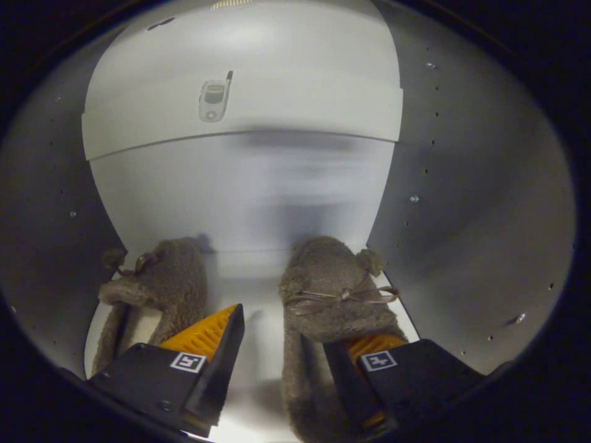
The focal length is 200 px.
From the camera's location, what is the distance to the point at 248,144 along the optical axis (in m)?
0.160

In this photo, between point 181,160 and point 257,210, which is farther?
point 257,210

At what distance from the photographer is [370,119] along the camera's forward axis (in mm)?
154

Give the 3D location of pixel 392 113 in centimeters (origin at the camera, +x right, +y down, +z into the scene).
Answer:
(9.3, -11.8, 14.9)

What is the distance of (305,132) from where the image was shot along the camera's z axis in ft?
0.522

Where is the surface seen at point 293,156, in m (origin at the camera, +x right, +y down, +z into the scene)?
(-0.002, -0.067, 0.172)

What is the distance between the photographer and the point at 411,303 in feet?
0.477

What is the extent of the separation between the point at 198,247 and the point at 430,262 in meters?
0.243

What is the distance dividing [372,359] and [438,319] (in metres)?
0.096

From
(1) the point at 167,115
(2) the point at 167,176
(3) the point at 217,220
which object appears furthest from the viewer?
(3) the point at 217,220

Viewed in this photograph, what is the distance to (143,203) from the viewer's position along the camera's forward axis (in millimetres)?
175

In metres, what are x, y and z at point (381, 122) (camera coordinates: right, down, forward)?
(0.081, -0.108, 0.156)

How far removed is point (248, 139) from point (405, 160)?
14.2 centimetres

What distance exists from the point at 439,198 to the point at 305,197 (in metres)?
0.125

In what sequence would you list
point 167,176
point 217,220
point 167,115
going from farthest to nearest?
point 217,220, point 167,176, point 167,115

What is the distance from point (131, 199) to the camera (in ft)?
0.555

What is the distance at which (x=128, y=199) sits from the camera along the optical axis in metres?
0.168

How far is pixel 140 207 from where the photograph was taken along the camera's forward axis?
0.177 m

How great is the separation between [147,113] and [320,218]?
0.719 ft

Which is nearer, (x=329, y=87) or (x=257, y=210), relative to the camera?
(x=329, y=87)

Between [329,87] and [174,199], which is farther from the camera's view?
[174,199]

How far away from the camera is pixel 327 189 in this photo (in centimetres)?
19.7

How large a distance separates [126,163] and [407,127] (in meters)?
0.276
